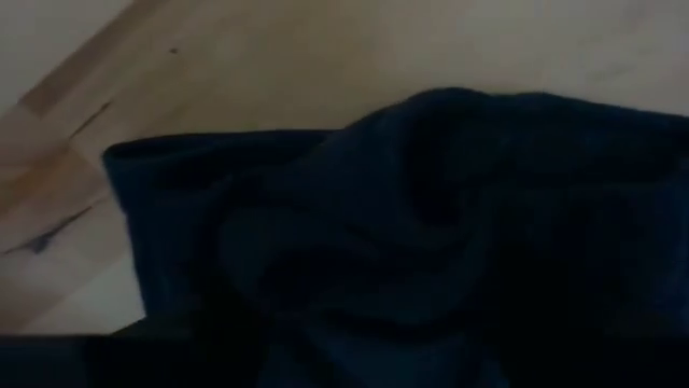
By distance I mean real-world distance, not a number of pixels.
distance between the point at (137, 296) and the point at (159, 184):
3.3 centimetres.
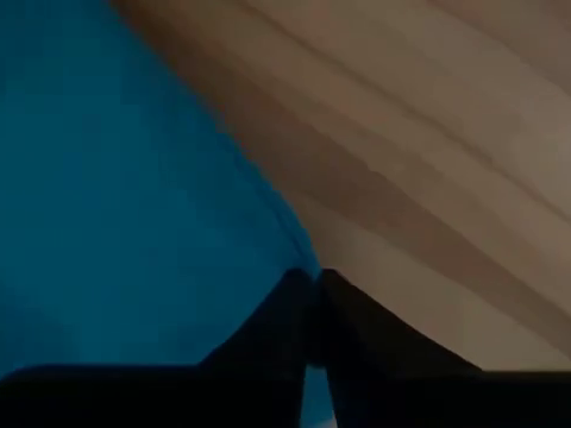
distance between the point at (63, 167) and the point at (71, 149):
0.7 centimetres.
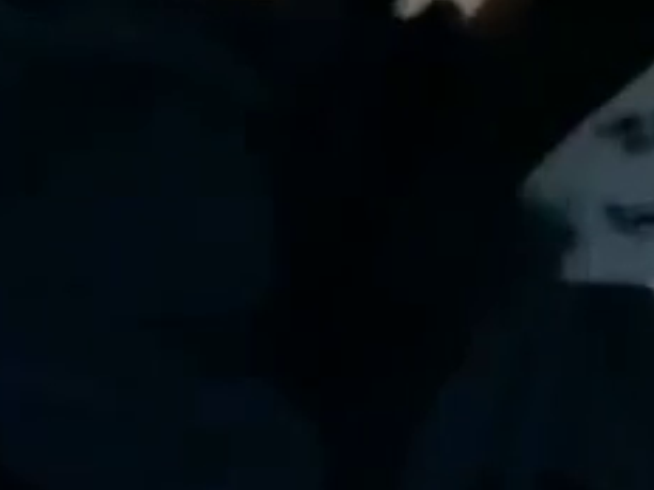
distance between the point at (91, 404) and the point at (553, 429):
6.4 centimetres.
